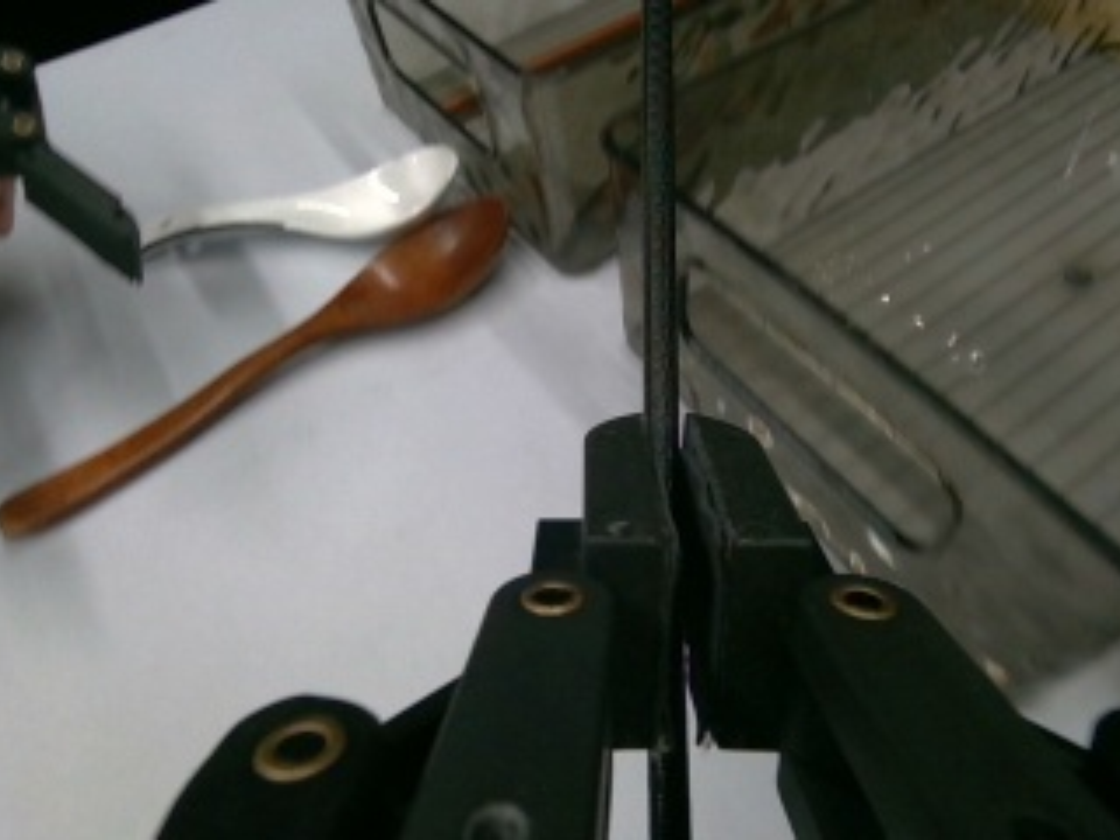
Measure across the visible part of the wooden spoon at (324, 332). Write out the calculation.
Real span ≈ 17.8 cm
Edges: (0, 527), (504, 225)
Span in pixels = sqrt((504 - 0)^2 + (527 - 225)^2) = 588 px
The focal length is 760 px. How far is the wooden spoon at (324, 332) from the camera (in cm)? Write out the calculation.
Depth = focal length * real span / span in pixels = 760 * 17.8 / 588 = 23.0 cm
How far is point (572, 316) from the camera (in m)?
0.254
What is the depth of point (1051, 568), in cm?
13.0
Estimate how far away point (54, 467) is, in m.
0.241
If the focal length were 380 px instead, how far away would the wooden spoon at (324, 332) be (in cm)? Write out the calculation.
Depth = focal length * real span / span in pixels = 380 * 17.8 / 588 = 11.5 cm
